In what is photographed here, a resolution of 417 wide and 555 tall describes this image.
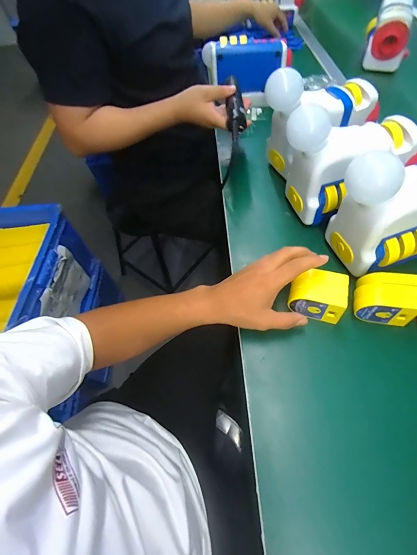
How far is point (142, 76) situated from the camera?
2.238 feet

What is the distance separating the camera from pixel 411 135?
38.3 cm

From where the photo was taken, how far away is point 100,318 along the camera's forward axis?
423mm

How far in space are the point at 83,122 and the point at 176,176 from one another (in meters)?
0.249

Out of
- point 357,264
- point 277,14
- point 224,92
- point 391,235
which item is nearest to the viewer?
point 391,235

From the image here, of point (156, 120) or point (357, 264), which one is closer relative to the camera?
point (357, 264)

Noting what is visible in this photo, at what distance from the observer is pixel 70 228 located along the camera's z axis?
87.7cm

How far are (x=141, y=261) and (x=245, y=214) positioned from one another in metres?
0.820

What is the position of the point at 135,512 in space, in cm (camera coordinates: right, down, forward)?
(-7.7, 25.1, 32.6)

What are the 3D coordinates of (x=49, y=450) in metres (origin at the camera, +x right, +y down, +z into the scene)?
(-0.131, 0.142, 0.251)

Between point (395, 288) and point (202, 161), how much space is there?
0.529m

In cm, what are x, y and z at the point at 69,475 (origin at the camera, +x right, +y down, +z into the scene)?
(-12.3, 17.5, 27.2)

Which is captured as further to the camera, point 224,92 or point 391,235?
point 224,92

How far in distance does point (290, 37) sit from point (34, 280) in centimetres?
110.4

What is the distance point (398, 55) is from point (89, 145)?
83.9 centimetres

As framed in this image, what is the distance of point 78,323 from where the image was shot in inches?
16.03

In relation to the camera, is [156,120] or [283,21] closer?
[156,120]

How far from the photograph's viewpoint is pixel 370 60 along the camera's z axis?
2.322 ft

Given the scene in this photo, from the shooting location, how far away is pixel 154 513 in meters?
0.343

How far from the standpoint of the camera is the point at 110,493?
0.317 meters

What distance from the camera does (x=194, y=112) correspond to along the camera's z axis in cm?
52.7

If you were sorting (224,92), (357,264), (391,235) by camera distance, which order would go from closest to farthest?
(391,235)
(357,264)
(224,92)

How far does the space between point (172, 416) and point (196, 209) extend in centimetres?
51.7
